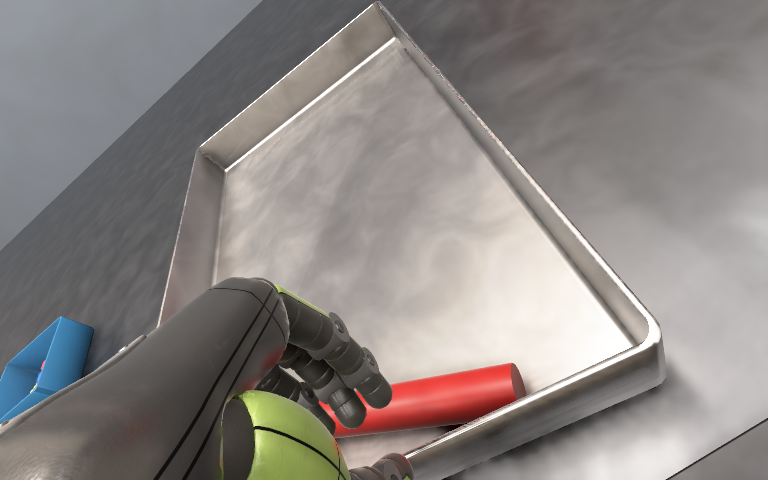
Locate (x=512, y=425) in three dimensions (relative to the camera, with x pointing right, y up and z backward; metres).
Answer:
(0.061, -0.088, -0.183)

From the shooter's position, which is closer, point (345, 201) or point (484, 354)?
point (484, 354)

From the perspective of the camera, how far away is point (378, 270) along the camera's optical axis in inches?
13.44

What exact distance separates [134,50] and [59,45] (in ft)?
0.78

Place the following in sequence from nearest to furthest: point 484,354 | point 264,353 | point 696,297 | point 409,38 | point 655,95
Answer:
point 264,353, point 696,297, point 484,354, point 655,95, point 409,38

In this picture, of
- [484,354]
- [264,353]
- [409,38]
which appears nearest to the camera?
[264,353]

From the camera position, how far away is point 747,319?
19.1cm

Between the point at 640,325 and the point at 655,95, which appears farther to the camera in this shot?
the point at 655,95

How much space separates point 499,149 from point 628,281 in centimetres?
11.4

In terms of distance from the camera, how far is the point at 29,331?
78.7 cm

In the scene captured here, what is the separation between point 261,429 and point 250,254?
1.342 feet

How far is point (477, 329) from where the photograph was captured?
0.26 metres

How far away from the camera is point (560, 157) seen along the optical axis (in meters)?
0.30

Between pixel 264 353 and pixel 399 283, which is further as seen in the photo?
pixel 399 283

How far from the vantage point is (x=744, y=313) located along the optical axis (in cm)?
19.3

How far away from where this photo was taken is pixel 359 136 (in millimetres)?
481

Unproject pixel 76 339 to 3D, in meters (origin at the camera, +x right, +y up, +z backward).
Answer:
(-0.456, -0.148, -0.576)

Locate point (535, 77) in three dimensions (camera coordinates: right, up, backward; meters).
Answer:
(0.144, 0.154, -0.368)

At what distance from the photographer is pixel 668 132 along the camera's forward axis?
266 millimetres

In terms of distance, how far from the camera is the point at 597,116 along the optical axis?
12.01 inches

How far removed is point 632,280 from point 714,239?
0.154ft

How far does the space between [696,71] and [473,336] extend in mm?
249

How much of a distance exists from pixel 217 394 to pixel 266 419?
0.042ft
